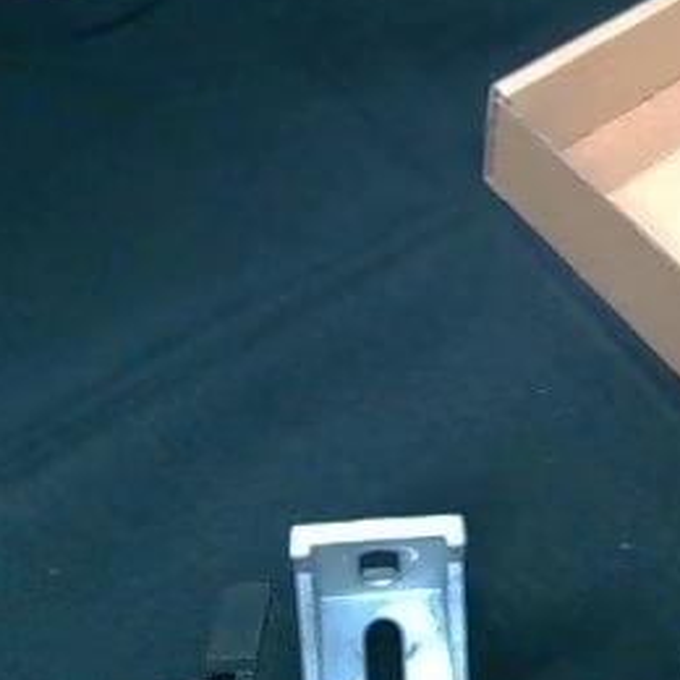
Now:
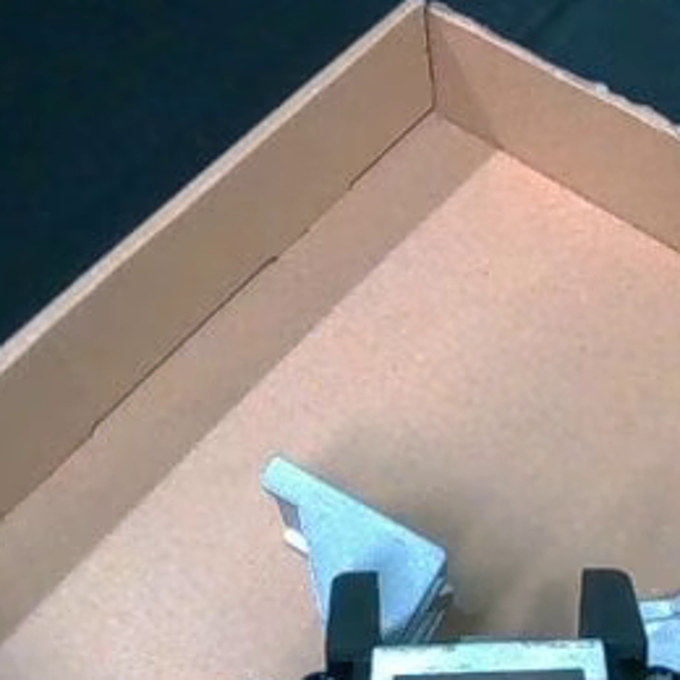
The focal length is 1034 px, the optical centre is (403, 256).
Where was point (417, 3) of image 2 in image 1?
out of view
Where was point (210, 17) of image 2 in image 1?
out of view
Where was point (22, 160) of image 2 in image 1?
out of view
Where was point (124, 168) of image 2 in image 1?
out of view
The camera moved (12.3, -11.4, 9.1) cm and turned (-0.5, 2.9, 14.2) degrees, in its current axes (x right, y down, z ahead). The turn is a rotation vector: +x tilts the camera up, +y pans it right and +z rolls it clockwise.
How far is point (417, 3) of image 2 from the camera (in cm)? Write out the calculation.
In image 1: out of view, so can't triangulate
Depth ≈ 26.3 cm
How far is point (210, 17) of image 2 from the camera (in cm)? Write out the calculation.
In image 1: out of view, so can't triangulate
Depth ≈ 32.5 cm
